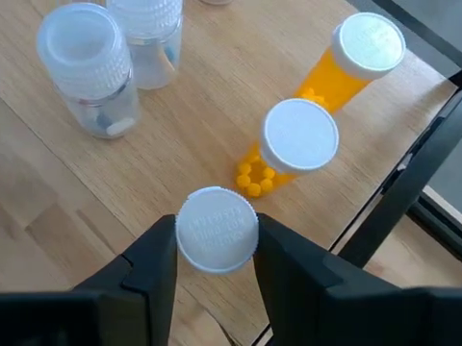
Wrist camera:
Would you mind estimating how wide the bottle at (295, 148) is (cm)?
Best guess: 2.4 centimetres.
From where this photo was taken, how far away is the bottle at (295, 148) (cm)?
I'd estimate 11.0 centimetres.
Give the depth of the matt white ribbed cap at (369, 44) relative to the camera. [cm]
The depth is 11.5 centimetres.
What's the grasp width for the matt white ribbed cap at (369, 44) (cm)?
2.5 centimetres
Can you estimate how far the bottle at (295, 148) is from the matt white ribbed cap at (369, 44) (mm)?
About 50 millimetres apart.
